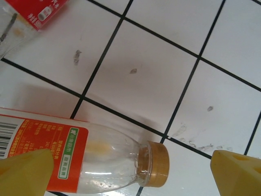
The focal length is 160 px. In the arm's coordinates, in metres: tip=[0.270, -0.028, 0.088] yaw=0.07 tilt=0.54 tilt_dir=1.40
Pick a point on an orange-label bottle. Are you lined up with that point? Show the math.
Orange-label bottle: pixel (94, 157)
Going straight down, the gripper lands at: (124, 142)
Gap right in the picture ≈ -0.025 m
Gap up in the picture ≈ -0.006 m
Picture right, in the arm's axes = (cos(yaw), sin(yaw)) = (cos(0.07), sin(0.07)) = (0.998, 0.070)
Picture up, in the arm's axes = (-sin(yaw), cos(yaw)) = (-0.070, 0.998)
Move = gap right × picture right + gap up × picture up = -0.025 × (0.998, 0.070) + (-0.006) × (-0.070, 0.998) = (-0.025, -0.008) m
Target = tip + move = (0.270, -0.028) + (-0.025, -0.008) = (0.245, -0.036) m
Distance to move = √((-0.025)² + (-0.008)²) = 0.026 m
Lined up (within 0.02 m)? 0.026 ≥ 0.02, so no
